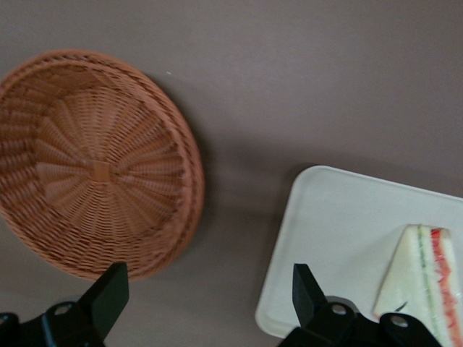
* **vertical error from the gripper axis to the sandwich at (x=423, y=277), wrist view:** Down 8.7cm
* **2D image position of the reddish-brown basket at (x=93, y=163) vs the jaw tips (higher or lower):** Higher
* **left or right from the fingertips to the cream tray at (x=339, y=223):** Right
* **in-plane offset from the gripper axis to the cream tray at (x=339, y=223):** Right 15.3cm; down 4.2cm
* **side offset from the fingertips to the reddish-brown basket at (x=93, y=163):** Left 17.8cm
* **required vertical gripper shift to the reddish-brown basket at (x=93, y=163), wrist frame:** Up 3.4cm
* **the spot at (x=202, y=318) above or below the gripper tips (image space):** Below
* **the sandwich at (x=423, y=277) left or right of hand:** Right
